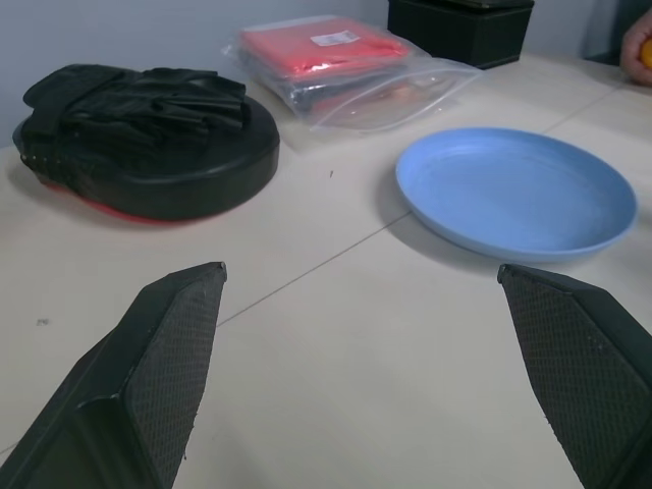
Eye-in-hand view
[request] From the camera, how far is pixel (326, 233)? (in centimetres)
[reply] Looks like 32 cm.
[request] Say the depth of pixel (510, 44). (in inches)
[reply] 25 in from the camera.
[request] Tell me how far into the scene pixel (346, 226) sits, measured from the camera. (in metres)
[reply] About 0.33 m from the camera.
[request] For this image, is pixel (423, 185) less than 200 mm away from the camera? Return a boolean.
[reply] False
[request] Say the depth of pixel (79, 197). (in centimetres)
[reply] Approximately 34 cm.
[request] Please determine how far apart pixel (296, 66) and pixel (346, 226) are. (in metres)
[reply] Around 0.24 m, point to point.
